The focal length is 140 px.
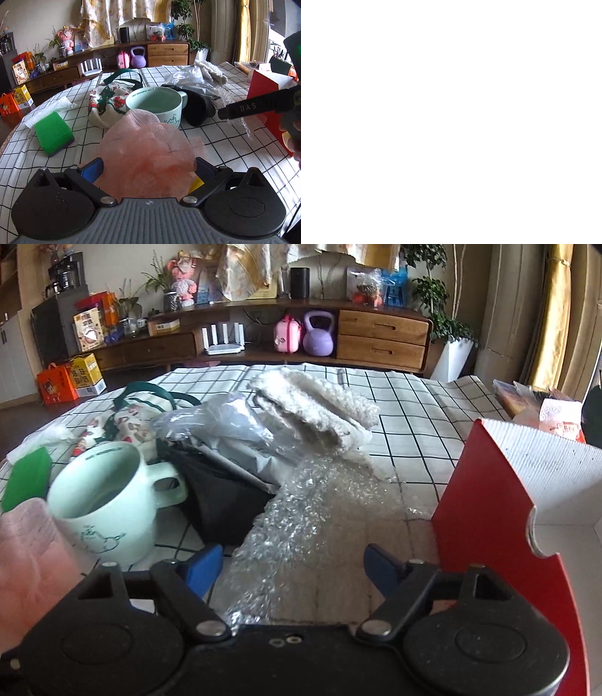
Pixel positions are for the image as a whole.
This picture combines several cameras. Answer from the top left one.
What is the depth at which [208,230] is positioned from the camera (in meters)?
0.041

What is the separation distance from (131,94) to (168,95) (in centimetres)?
6.1

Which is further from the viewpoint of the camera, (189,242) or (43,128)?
(43,128)

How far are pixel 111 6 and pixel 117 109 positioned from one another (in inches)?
67.40

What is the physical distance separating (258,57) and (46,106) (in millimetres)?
2109

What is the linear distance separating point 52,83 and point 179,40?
5.705ft

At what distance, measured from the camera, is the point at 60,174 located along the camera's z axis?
82mm

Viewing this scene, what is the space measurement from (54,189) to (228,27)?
2.000 m

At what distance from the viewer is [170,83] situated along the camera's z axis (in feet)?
0.862

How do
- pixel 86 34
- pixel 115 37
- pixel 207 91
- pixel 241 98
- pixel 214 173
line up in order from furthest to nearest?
pixel 115 37, pixel 86 34, pixel 241 98, pixel 207 91, pixel 214 173

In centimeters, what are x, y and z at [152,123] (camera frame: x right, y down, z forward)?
(0.4, -0.2, 15.6)

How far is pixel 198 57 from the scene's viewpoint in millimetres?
1554

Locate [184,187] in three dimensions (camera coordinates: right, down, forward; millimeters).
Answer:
(29, 52, 106)

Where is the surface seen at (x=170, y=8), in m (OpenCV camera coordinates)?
(0.260, -1.405, 1.262)

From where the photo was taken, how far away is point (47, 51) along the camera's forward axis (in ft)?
4.632

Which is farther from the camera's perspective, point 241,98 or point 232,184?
point 241,98

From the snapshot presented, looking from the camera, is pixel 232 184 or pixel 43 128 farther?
pixel 43 128

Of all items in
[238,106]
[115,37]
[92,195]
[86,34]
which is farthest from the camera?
[115,37]

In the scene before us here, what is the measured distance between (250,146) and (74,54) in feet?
5.953

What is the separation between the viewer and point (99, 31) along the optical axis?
4.516ft

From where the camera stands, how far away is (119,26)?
1454 millimetres

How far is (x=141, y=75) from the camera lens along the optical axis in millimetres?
495

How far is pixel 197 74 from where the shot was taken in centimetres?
25.9
